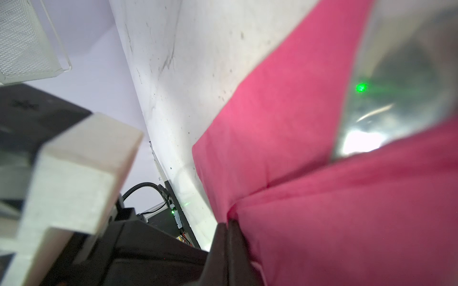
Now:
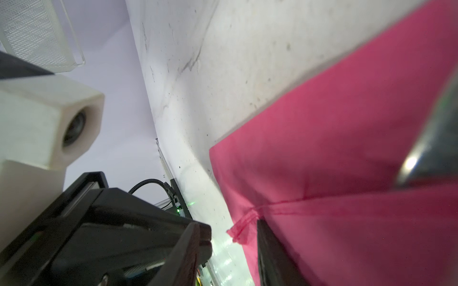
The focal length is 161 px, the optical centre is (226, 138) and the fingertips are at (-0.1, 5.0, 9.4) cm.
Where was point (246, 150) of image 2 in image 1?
[219, 144]
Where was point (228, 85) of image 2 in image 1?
[199, 80]
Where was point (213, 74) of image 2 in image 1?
[186, 71]
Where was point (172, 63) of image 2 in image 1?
[153, 63]
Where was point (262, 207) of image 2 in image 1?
[236, 202]
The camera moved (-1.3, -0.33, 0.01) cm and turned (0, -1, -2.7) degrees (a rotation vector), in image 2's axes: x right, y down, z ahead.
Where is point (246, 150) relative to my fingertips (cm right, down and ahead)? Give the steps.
Same point in image 1: (219, 144)
Lens distortion: small
With the camera's turn undone = (219, 144) rotated by (0, 1, 2.7) degrees = (222, 144)
Shift in x = 222 − 246 = -24 px
Pixels from centre = 222 − 226 = -4 px
Depth = (focal length × move right − pixels from centre × move ahead) ÷ shift = (161 × (-1.3) − (-4) × 0.01) ÷ (-24) = (-209.3 − (-0.04)) ÷ (-24) = -209.26 ÷ (-24) = 8.7 cm
Right of the camera = (x − centre x) × depth ÷ focal length = (246 − 226) × 8.7 ÷ 161 = 1.1 cm
Down from the camera = (y − centre y) × depth ÷ focal length = (150 − 138) × 8.7 ÷ 161 = 0.6 cm
From the fingertips = (right, down, depth) − fingertips = (1.1, 0.6, 8.7) − (-0.1, 5.0, 9.4) = (1.2, -4.4, -0.7) cm
Between the fingers? no
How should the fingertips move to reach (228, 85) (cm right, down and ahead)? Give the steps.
Same point in image 1: (199, 80)
Lens distortion: small
With the camera's turn undone = (199, 80) rotated by (0, 1, 2.7) degrees = (205, 79)
Shift in x = 205 − 228 = -23 px
Pixels from centre = 205 − 226 = -21 px
Depth = (focal length × move right − pixels from centre × move ahead) ÷ shift = (161 × (-1.3) − (-21) × 0.01) ÷ (-23) = (-209.3 − (-0.21)) ÷ (-23) = -209.09 ÷ (-23) = 9.1 cm
Right of the camera ≈ 0.1 cm
Down from the camera ≈ -2.8 cm
From the fingertips = (right, down, depth) − fingertips = (0.1, -2.8, 9.1) − (-0.1, 5.0, 9.4) = (0.2, -7.8, -0.3) cm
Between the fingers? no
